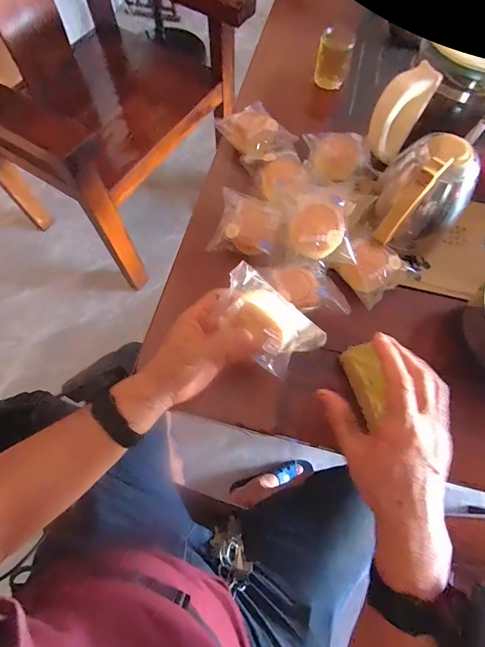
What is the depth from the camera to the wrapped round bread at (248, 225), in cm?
49.2
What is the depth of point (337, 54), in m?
0.592
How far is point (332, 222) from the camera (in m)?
0.432
